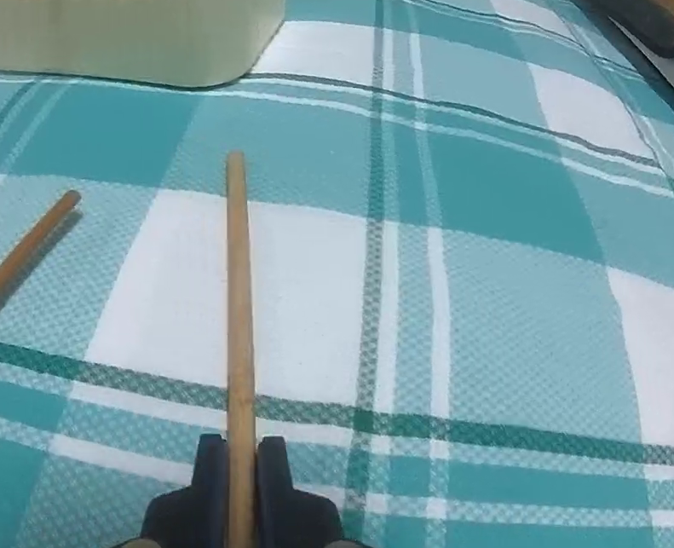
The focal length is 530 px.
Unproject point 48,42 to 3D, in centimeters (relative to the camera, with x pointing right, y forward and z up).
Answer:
(-13.6, 21.1, 11.8)

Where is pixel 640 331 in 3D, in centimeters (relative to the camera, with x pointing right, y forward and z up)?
(11.8, 17.6, -1.9)

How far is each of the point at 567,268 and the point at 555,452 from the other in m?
0.08

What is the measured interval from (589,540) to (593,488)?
0.053 ft

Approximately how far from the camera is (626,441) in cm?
14.4

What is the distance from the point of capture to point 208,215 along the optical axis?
0.575ft

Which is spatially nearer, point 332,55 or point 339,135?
point 339,135

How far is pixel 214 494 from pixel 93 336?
6.9cm

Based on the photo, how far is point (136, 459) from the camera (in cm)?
11.6

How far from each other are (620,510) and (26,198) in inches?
8.92

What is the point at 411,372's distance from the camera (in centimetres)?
14.8

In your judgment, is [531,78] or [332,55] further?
[531,78]

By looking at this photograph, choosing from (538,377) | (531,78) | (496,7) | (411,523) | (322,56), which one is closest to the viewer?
(411,523)

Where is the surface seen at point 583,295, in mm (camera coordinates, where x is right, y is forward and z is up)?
(93, 182, -6)

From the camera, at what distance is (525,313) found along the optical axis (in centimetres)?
17.0

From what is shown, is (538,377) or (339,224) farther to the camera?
(339,224)

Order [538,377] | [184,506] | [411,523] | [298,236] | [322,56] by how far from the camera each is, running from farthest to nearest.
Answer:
[322,56] → [298,236] → [538,377] → [411,523] → [184,506]

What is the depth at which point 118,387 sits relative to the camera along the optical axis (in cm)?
12.8

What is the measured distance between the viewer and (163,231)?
16.7 centimetres

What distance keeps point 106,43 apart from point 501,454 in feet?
0.76

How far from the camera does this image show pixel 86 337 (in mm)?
136

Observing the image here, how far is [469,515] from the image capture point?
0.12 metres

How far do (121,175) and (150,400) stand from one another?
0.313ft
